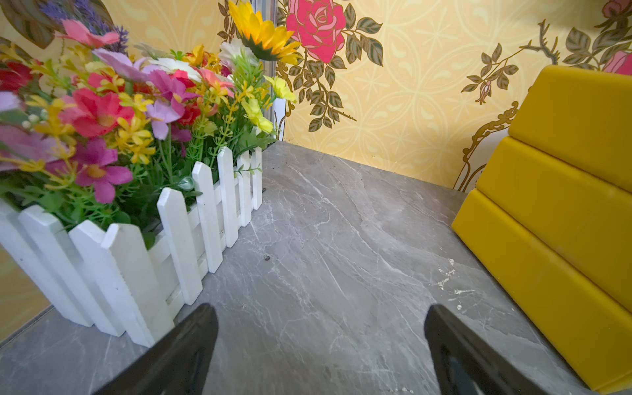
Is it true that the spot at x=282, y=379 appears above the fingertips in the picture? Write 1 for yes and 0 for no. 0.
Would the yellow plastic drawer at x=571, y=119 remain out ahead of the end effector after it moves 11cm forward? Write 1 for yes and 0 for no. 1
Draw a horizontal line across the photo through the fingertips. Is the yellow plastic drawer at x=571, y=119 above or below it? Above.
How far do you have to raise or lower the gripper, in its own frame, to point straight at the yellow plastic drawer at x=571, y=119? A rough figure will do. Up: 0.05m.
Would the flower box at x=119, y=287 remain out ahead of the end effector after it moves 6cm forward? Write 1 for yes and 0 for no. 0
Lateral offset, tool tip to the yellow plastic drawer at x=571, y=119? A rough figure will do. Right: 0.25m.
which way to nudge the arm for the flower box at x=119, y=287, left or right Left.
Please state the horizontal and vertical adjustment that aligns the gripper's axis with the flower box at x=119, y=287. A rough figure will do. Left: 0.12m / down: 0.02m.
